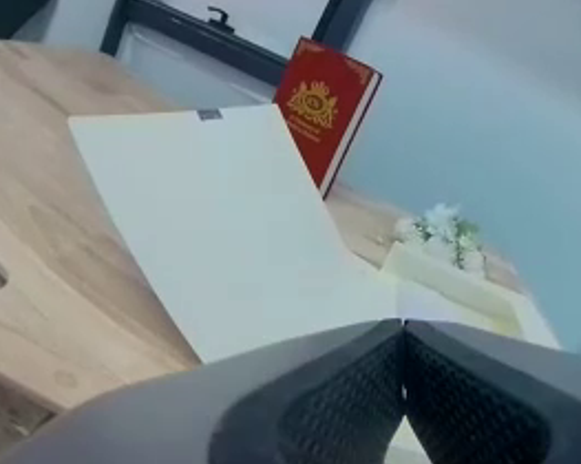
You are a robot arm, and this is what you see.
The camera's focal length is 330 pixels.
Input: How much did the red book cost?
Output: The photo can't show what the red book cost.
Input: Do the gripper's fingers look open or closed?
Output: The gripper's fingers look closed, with their tips meeting.
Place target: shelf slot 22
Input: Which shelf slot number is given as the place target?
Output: Slot 22
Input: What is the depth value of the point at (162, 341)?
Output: around 28.7 cm
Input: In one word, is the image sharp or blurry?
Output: Blurry
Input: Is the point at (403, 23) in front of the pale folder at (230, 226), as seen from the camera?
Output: no
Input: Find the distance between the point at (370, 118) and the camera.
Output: around 112.6 cm
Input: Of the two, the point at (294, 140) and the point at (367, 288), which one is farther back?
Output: the point at (294, 140)
